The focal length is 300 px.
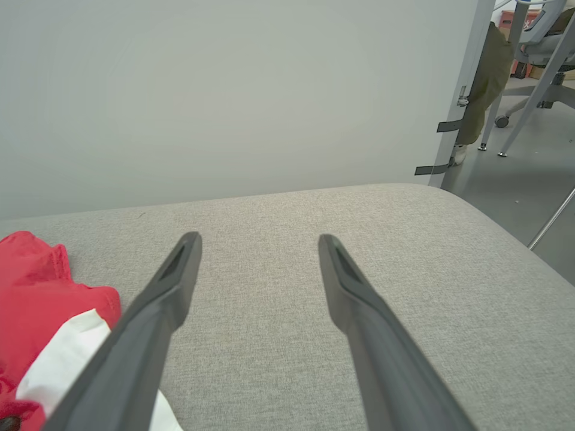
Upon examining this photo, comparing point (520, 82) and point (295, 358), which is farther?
point (520, 82)

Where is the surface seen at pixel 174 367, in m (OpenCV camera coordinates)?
(-0.083, 0.113, 0.207)

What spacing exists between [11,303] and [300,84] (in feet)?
1.670

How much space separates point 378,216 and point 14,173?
2.443 ft

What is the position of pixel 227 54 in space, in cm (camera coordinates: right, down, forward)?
(-10.2, -27.4, 48.6)

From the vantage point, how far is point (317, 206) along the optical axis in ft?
1.333

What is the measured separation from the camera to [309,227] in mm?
359

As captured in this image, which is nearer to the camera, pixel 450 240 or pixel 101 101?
pixel 450 240

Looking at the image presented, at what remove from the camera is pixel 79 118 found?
1.693 ft

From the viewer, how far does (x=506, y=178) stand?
1426mm

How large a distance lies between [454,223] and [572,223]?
1173 mm

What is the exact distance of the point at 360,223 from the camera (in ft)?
1.210

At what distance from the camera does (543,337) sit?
24.5cm

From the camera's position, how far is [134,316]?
6.6cm

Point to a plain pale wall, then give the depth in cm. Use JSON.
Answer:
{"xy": [166, 90], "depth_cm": 50.7}

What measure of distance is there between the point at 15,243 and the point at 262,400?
33.0 centimetres

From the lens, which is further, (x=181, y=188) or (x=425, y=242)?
(x=181, y=188)

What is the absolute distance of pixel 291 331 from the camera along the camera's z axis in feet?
0.775
